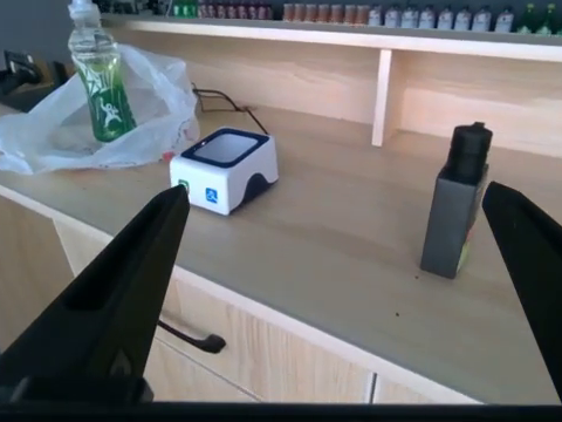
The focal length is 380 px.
Along the viewing direction, how far away is point (539, 311)? (in cm) Round it. 9 cm, roughly.
What distance is the scanner at (225, 170) from the camera at? (in cm) Round it. Roughly 44 cm from the viewpoint.
i need the depth for the grey bottle at (457, 205)
(in cm) Round it. Somewhere near 32 cm.
How far off is point (103, 84) from whoever took this picture? (in cm) Round it. Close to 61 cm.
How far from the camera would you say point (33, 99) is? (in cm) Round it. About 95 cm.
